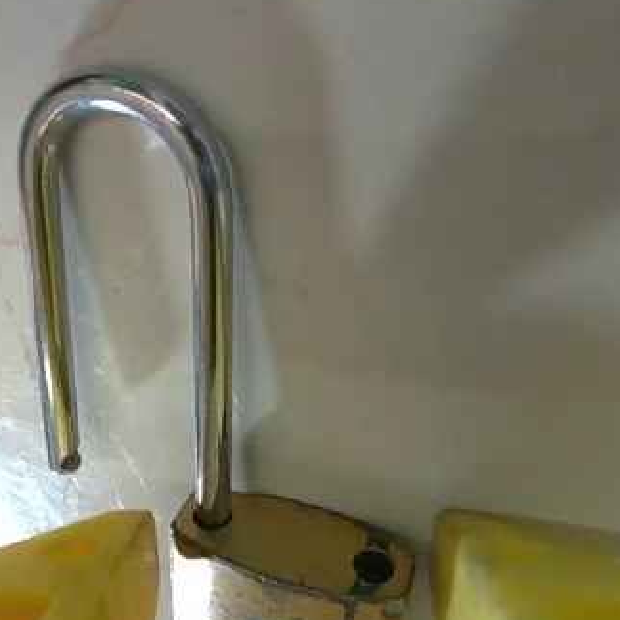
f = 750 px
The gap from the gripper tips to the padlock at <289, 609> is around 0.010 metres.
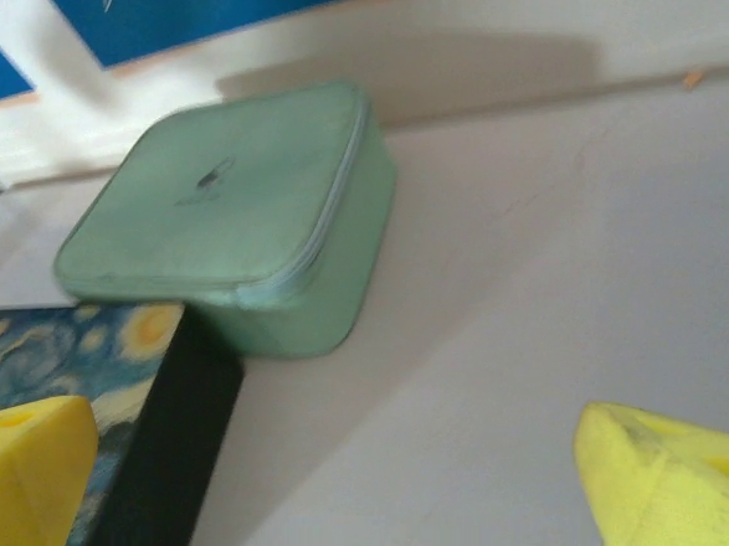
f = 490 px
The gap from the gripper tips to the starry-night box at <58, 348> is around 0.315 metres.
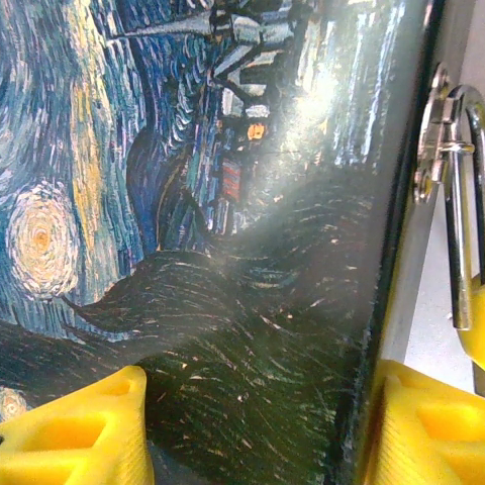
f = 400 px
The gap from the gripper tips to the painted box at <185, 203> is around 0.048 metres.
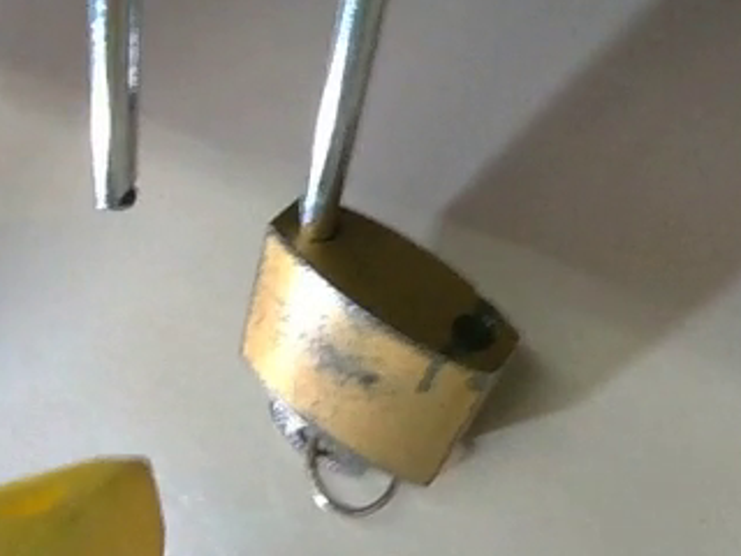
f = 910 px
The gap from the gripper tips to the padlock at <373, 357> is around 0.020 metres.
